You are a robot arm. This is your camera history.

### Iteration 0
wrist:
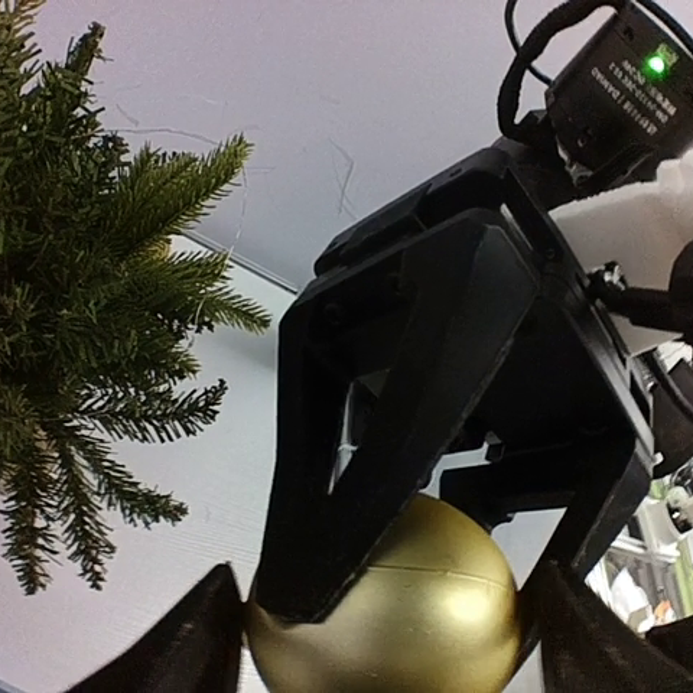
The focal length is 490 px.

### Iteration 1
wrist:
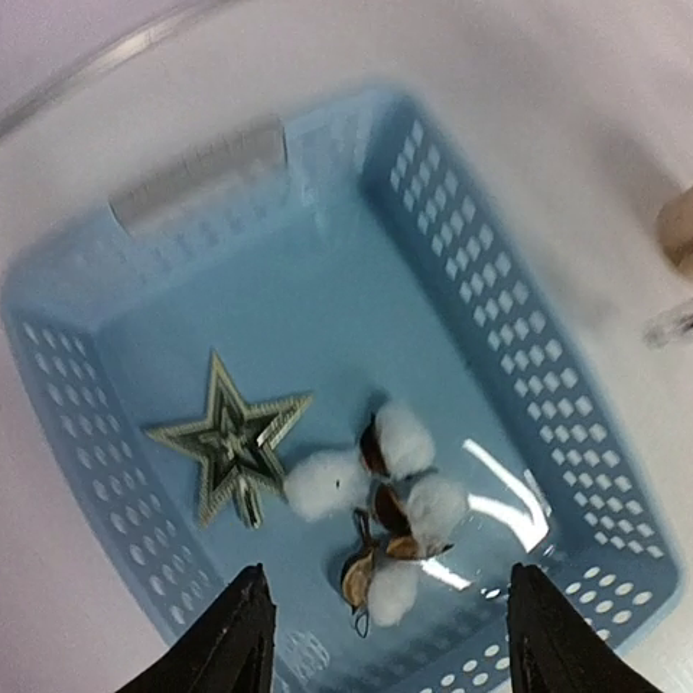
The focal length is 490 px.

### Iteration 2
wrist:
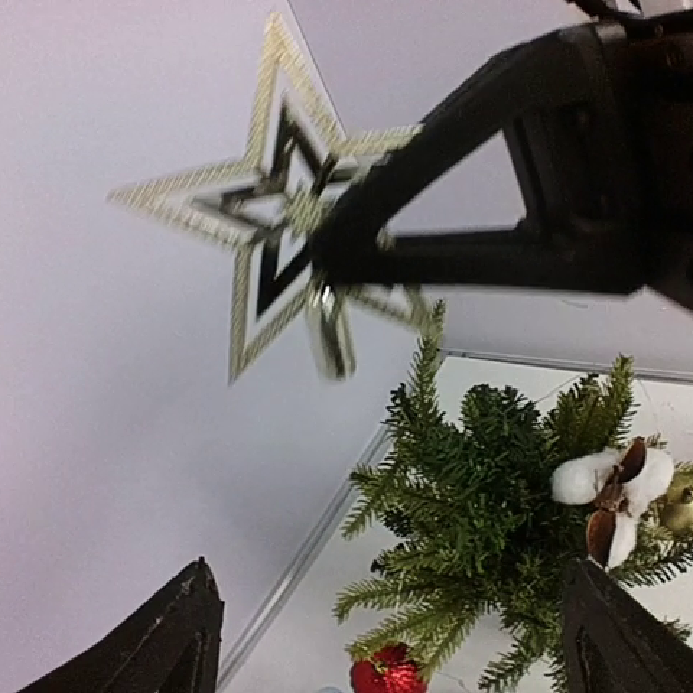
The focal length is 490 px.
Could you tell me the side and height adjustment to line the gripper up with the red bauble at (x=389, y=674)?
left: 0.1 inches; down: 9.4 inches

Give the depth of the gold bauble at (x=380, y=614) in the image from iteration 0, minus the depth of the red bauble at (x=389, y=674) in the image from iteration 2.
-8.4 inches

